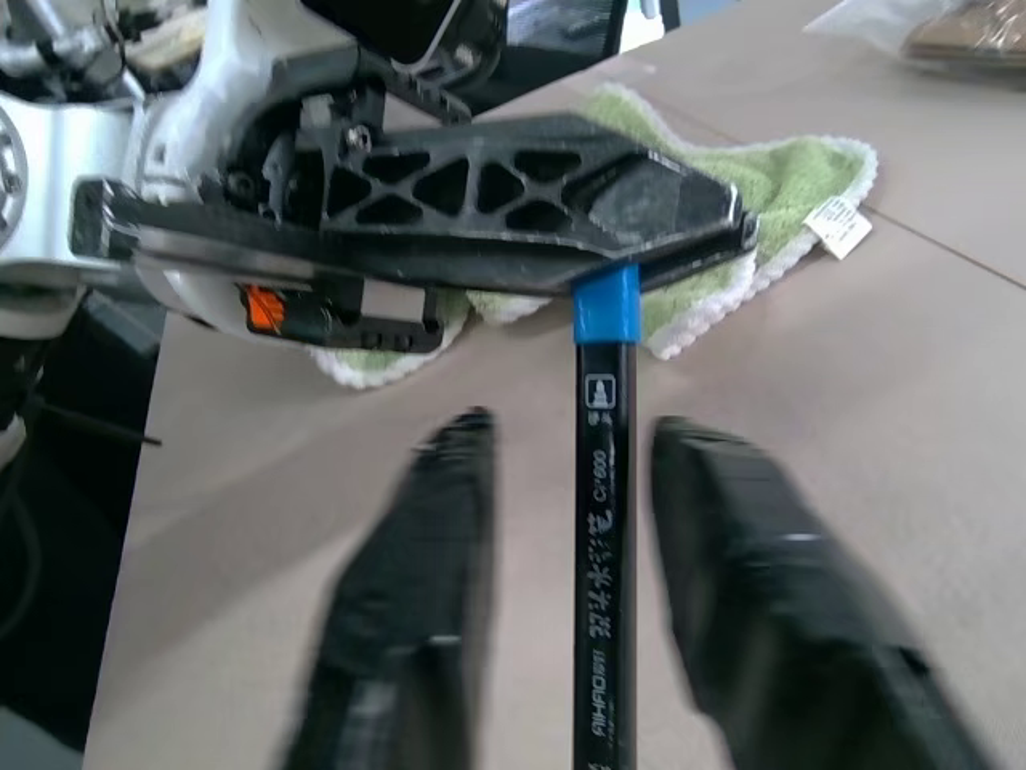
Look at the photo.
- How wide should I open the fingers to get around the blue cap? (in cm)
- 1 cm.
